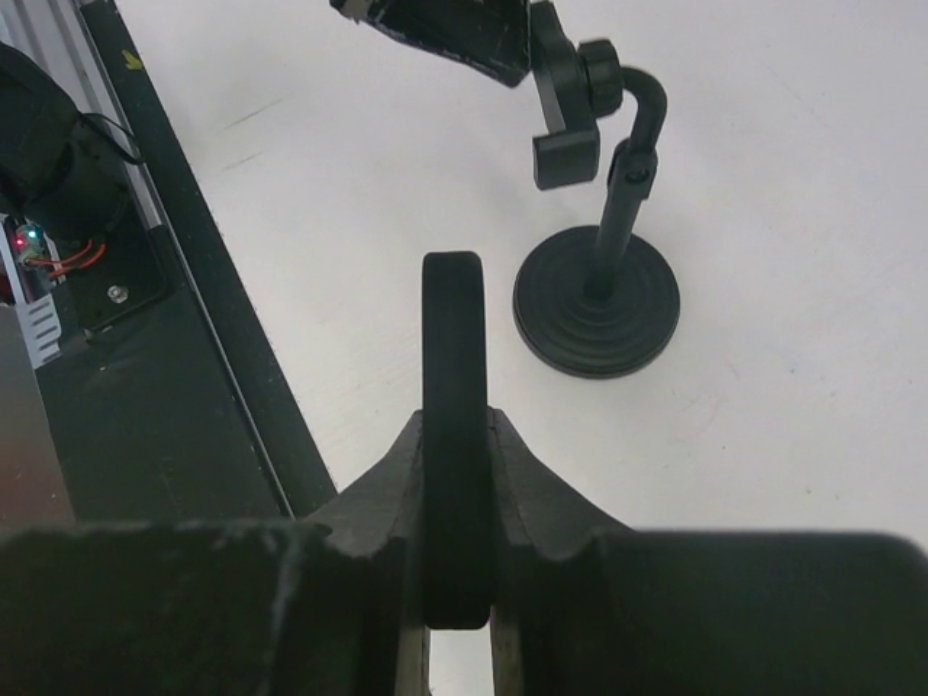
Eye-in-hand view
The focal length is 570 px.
length of the phone ... 74 mm
the phone measured width ... 13 mm
the phone depth estimate ... 116 mm
